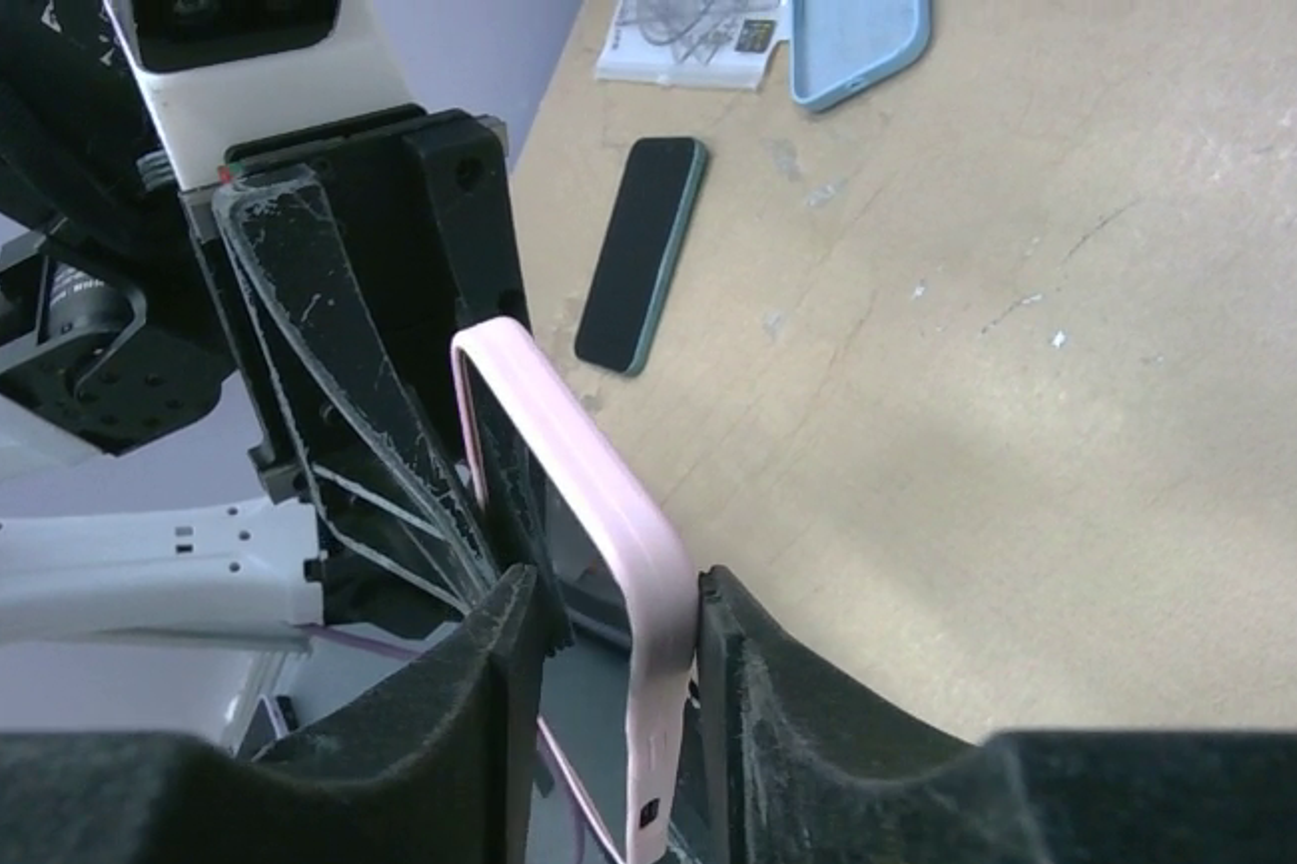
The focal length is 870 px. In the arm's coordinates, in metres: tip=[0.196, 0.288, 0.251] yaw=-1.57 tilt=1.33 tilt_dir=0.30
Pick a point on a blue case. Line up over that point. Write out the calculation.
Blue case: at (868, 54)
Going straight down, the gripper lands at: (1155, 665)
Offset right in the picture ~ -0.075 m
Offset up in the picture ~ 0.302 m
Picture right, in the arm's axes = (cos(yaw), sin(yaw)) = (cos(-1.57), sin(-1.57)) = (0.001, -1.000)
Picture up, in the arm's axes = (-sin(yaw), cos(yaw)) = (1.000, 0.001)
Move = offset right * picture right + offset up * picture up = -0.075 * (0.001, -1.000) + 0.302 * (1.000, 0.001) = (0.302, 0.075) m
Target = tip + move = (0.196, 0.288) + (0.302, 0.075) = (0.498, 0.363) m
Distance to move = sqrt(0.302**2 + 0.075**2) = 0.311 m
Lined up to begin with (within 0.02 m)? 0.311 >= 0.02, so no
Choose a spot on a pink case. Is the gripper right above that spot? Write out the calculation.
Pink case: at (627, 527)
Going straight down, the gripper lands at: (1155, 665)
Offset right in the picture ~ 0.017 m (measured in the arm's xy plane; from this camera angle, the point appears left of the landing spot)
Offset up in the picture ~ 0.005 m
Picture right, in the arm's axes = (cos(yaw), sin(yaw)) = (cos(-1.57), sin(-1.57)) = (0.001, -1.000)
Picture up, in the arm's axes = (-sin(yaw), cos(yaw)) = (1.000, 0.001)
Move = offset right * picture right + offset up * picture up = 0.017 * (0.001, -1.000) + 0.005 * (1.000, 0.001) = (0.005, -0.017) m
Target = tip + move = (0.196, 0.288) + (0.005, -0.017) = (0.201, 0.271) m
Distance to move = sqrt(0.005**2 + (-0.017)**2) = 0.018 m
Lined up (within 0.02 m)? 0.018 < 0.02, so yes
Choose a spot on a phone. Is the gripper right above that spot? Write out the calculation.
Phone: at (667, 158)
Going straight down, the gripper lands at: (1155, 665)
Offset right in the picture ~ -0.214 m
Offset up in the picture ~ 0.319 m
Picture right, in the arm's axes = (cos(yaw), sin(yaw)) = (cos(-1.57), sin(-1.57)) = (0.001, -1.000)
Picture up, in the arm's axes = (-sin(yaw), cos(yaw)) = (1.000, 0.001)
Move = offset right * picture right + offset up * picture up = -0.214 * (0.001, -1.000) + 0.319 * (1.000, 0.001) = (0.319, 0.214) m
Target = tip + move = (0.196, 0.288) + (0.319, 0.214) = (0.515, 0.502) m
Distance to move = sqrt(0.319**2 + 0.214**2) = 0.384 m
Lined up (within 0.02 m)? 0.384 >= 0.02, so no
